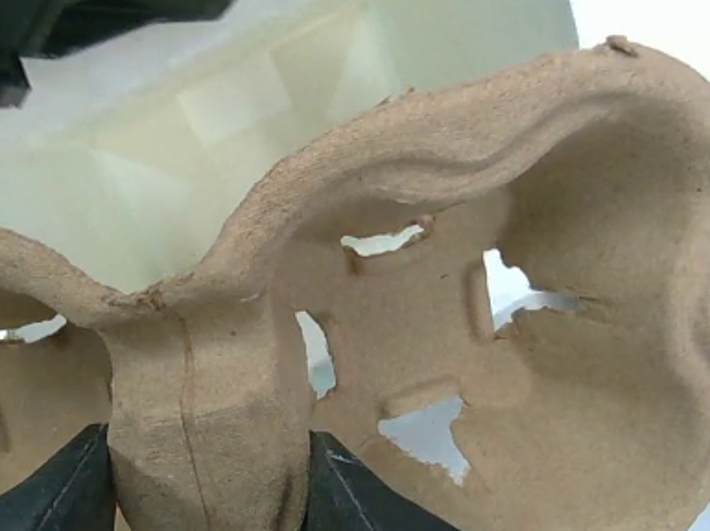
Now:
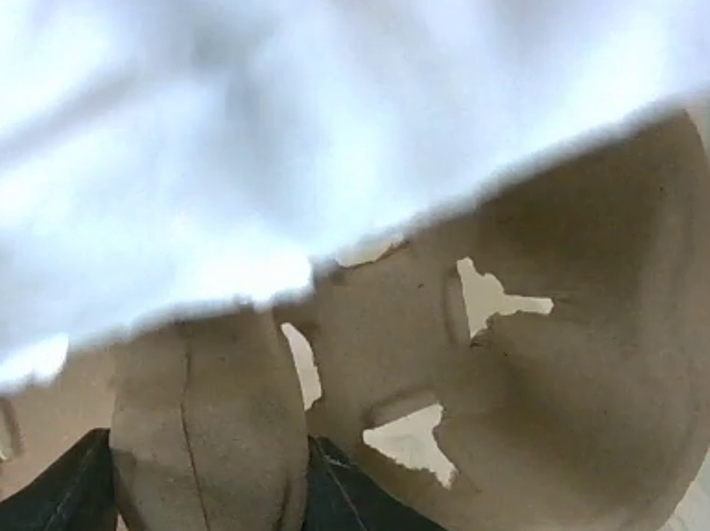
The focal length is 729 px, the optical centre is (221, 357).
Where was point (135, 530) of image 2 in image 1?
moved
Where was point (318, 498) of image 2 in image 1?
on the gripper
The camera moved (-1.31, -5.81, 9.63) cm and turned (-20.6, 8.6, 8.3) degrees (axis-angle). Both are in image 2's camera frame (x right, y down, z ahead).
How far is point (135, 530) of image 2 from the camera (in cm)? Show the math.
Same point in image 1: it moved, so can't triangulate
Estimated depth ≈ 13.0 cm
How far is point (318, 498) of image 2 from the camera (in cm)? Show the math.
Same point in image 1: it moves with the camera, so can't triangulate
Estimated depth ≈ 10.9 cm
